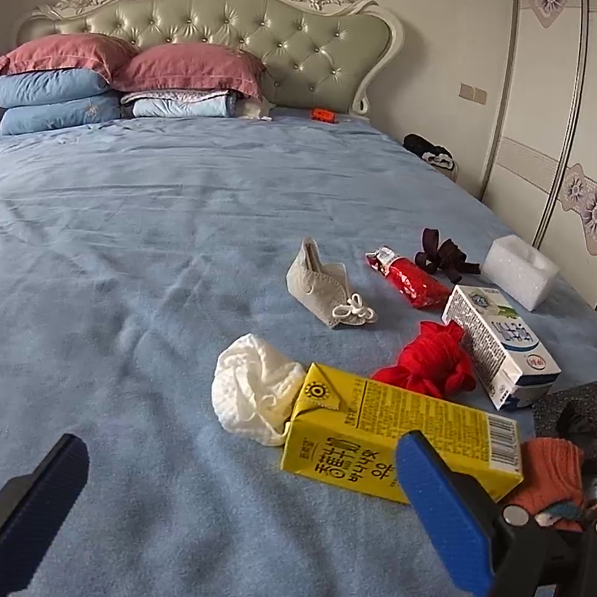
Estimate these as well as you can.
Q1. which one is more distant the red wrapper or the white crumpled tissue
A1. The red wrapper

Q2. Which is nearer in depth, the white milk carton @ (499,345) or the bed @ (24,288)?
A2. The white milk carton

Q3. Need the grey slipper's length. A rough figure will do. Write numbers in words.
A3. Three inches

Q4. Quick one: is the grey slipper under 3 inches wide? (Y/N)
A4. Y

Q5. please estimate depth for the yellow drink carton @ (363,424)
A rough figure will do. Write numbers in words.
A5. Six inches

